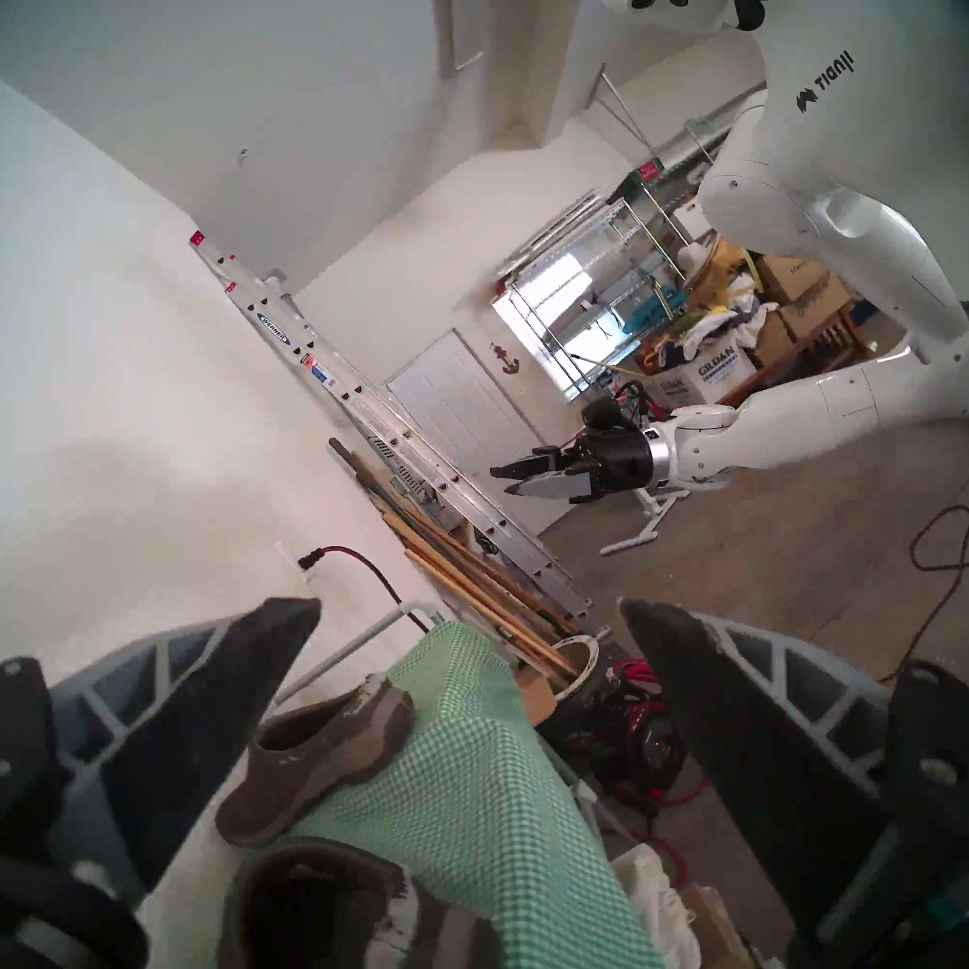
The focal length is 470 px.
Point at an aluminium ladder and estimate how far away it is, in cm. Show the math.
Position in the image: (281, 324)
Opposite edges: (193, 235), (585, 623)
Apparent span = sqrt((585 - 193)**2 + (623 - 235)**2) = 552 px
Actual span ~ 268.9 cm
Distance from the camera = focal length * actual span / apparent span = 470 * 268.9 / 552 = 229.0 cm
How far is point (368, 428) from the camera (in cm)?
218.1
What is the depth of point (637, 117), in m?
3.681
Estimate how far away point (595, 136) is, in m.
3.950
